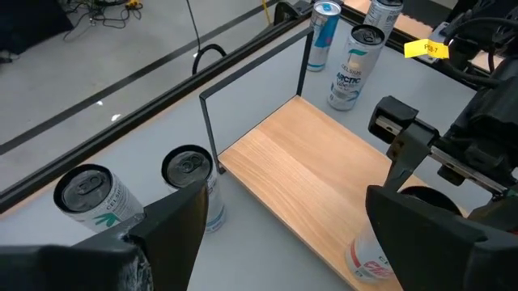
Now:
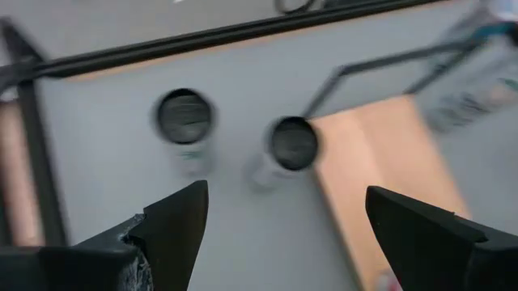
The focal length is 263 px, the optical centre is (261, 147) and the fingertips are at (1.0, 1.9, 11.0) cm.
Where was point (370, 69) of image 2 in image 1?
[228, 84]
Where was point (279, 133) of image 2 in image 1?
[169, 164]
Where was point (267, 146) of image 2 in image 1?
[165, 179]
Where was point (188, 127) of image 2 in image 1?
[91, 194]
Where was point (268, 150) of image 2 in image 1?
[166, 182]
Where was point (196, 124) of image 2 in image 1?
[98, 189]
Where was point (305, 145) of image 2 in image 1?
[200, 162]
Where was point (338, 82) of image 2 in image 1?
[208, 106]
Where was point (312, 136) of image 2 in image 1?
[204, 153]
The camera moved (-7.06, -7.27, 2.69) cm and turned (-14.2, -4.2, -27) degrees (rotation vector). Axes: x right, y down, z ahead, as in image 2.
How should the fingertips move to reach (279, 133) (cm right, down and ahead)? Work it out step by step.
Same point in image 1: (169, 164)
Lens distortion: small
Corrected for the turn = (169, 164) rotated by (14.2, 4.2, 27) degrees = (204, 61)
Disparity in x = 204 − 279 = -75 px
Pixels from centre = 204 − 261 = -57 px
Depth = (focal length × move right − pixels from centre × move ahead) ÷ disparity = (263 × (-7.06) − (-57) × 2.69) ÷ (-75) = (-1856.78 − (-153.33)) ÷ (-75) = -1703.45 ÷ (-75) = 22.7 cm
Right of the camera = (x − centre x) × depth ÷ focal length = (279 − 261) × 22.7 ÷ 263 = 1.6 cm
Down from the camera = (y − centre y) × depth ÷ focal length = (133 − 147) × 22.7 ÷ 263 = -1.2 cm
Offset = (right, down, depth) − fingertips = (1.6, -1.2, 22.7) − (1.0, 1.9, 11.0) = (0.6, -3.1, 11.7) cm
Between the fingers? no
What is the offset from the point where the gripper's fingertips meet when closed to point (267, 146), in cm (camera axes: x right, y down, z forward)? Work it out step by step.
Same point in image 1: (165, 179)
Lens distortion: small
Corrected for the turn = (165, 179) rotated by (14.2, 4.2, 27) degrees = (195, 73)
Disparity in y = 73 − 146 = -73 px
Pixels from centre = 73 − 147 = -74 px
Depth = (focal length × move down − pixels from centre × move ahead) ÷ disparity = (263 × (-7.27) − (-74) × 2.69) ÷ (-73) = (-1912.01 − (-199.06)) ÷ (-73) = -1712.95 ÷ (-73) = 23.5 cm
Right of the camera = (x − centre x) × depth ÷ focal length = (267 − 261) × 23.5 ÷ 263 = 0.5 cm
Down from the camera = (y − centre y) × depth ÷ focal length = (146 − 147) × 23.5 ÷ 263 = -0.1 cm
Offset = (right, down, depth) − fingertips = (0.5, -0.1, 23.5) − (1.0, 1.9, 11.0) = (-0.5, -2.0, 12.5) cm
Between the fingers? no
